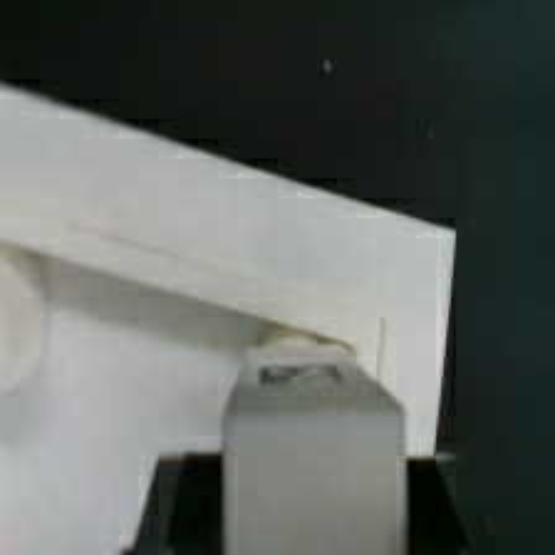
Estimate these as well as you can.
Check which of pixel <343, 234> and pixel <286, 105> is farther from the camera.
pixel <286, 105>

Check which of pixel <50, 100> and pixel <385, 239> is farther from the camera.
pixel <50, 100>

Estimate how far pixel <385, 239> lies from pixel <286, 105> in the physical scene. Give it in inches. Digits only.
2.0

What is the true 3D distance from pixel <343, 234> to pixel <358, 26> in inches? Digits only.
2.1

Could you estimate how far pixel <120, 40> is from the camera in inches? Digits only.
6.0

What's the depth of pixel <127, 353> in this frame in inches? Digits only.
6.1

